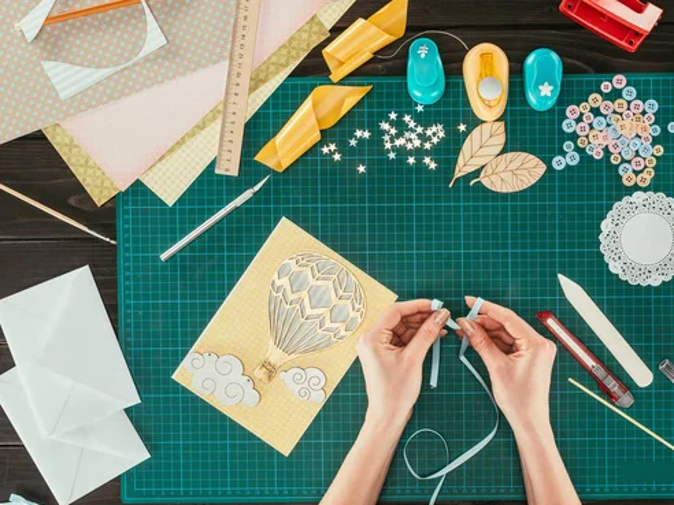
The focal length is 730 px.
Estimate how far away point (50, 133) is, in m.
0.778
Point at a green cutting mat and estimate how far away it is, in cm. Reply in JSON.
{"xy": [414, 267], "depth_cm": 78.2}
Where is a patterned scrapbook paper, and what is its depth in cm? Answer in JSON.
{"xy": [255, 335], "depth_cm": 78.5}
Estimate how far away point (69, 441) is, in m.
0.764
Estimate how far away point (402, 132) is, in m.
0.778
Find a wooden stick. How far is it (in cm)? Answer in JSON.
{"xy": [626, 416], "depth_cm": 78.2}
